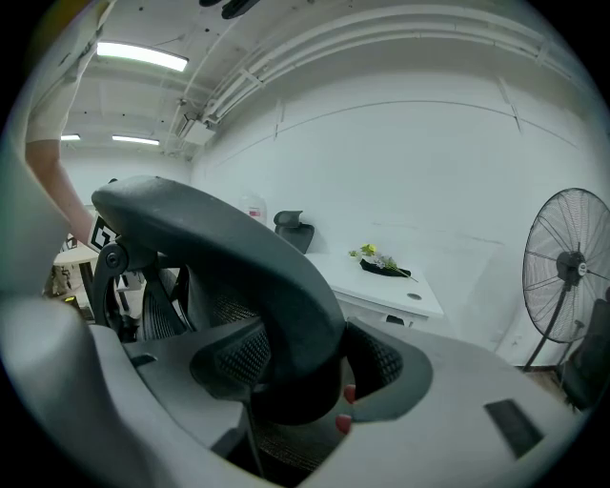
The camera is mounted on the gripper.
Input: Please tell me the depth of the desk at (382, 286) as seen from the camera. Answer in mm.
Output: 692 mm
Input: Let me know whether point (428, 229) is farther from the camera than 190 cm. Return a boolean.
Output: false
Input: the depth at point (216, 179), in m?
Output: 2.730 m
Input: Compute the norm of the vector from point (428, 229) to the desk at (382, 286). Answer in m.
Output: 0.636 m
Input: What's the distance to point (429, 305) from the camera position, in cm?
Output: 48.5 cm
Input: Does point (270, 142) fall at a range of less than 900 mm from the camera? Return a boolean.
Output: false
